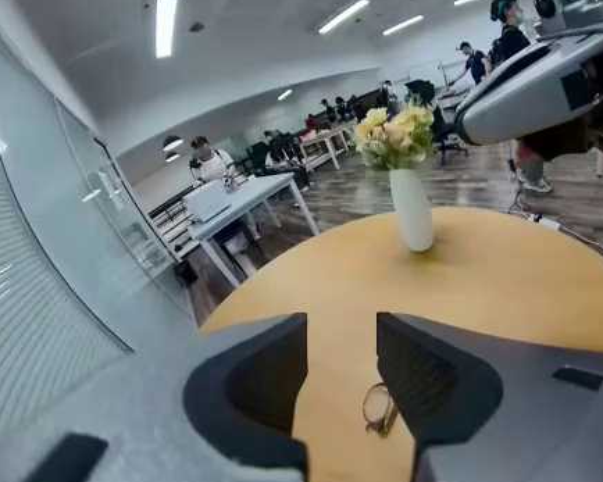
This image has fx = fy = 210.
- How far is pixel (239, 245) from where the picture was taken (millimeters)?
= 3060
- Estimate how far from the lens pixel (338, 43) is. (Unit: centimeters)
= 403.2
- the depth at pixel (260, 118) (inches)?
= 186.0
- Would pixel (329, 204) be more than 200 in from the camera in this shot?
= Nope.
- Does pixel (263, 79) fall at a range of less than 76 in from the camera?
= Nope.
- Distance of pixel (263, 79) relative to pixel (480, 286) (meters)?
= 4.992
